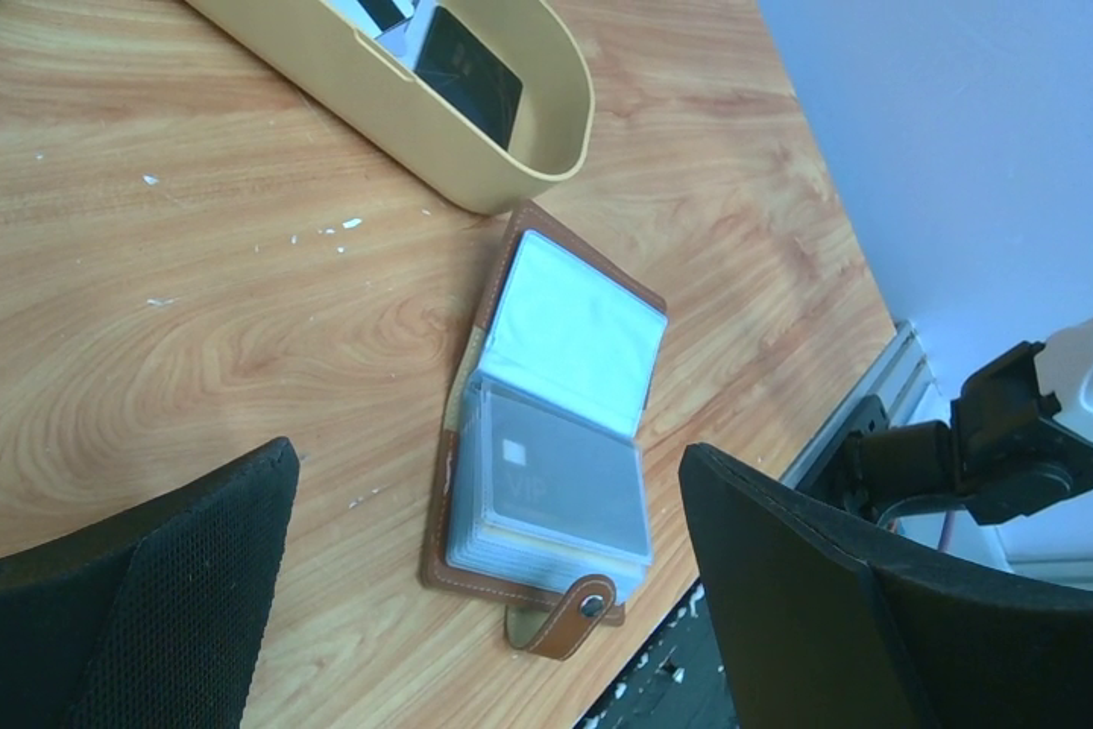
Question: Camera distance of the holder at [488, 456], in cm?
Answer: ~23.6 centimetres

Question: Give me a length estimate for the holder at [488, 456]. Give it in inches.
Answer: ~6.4 inches

